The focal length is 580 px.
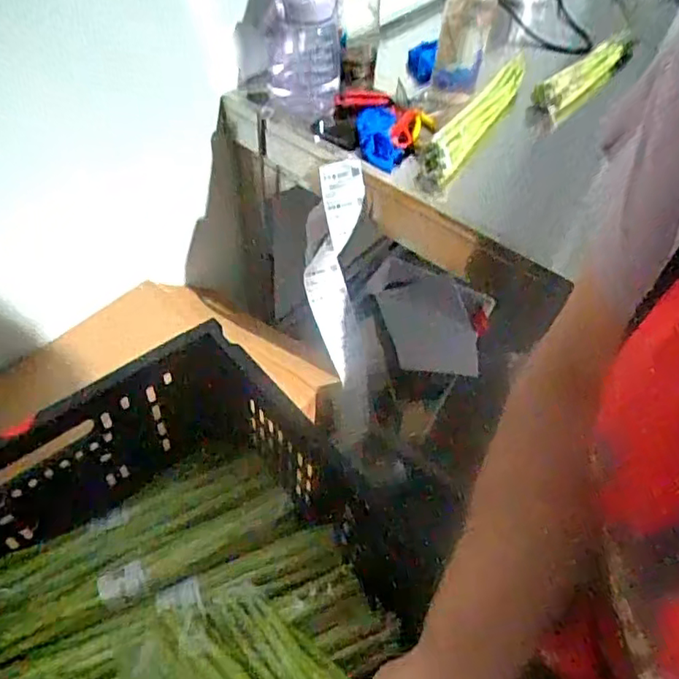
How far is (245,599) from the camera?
50.3 centimetres

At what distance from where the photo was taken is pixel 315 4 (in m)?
0.792

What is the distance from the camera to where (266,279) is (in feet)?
4.385

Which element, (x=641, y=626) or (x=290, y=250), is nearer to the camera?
(x=641, y=626)

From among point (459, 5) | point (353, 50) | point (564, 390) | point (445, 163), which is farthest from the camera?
point (353, 50)

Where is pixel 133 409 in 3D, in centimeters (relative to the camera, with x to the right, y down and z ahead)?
(-20.4, 6.9, 57.7)

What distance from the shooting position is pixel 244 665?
0.472m

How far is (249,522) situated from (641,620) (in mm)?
409

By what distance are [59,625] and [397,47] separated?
3.553 feet

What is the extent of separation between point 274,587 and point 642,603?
38.5 centimetres

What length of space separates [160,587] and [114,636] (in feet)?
0.175

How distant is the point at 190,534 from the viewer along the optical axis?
58.1 cm

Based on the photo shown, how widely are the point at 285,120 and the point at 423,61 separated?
30.3cm

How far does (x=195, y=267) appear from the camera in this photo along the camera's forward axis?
1218 millimetres

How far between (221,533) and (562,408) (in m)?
0.354

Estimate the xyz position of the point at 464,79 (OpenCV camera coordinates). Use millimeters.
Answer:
(207, -428, 963)

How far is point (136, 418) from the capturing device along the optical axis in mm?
588

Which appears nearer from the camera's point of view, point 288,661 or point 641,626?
point 641,626

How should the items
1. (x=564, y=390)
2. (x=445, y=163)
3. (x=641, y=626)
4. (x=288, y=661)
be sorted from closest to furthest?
(x=641, y=626)
(x=564, y=390)
(x=288, y=661)
(x=445, y=163)

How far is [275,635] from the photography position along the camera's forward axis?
1.605 ft

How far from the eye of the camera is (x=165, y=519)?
0.585 metres

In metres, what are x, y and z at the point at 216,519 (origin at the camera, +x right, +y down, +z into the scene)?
(-0.125, 0.183, 0.594)

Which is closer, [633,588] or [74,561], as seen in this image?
[633,588]
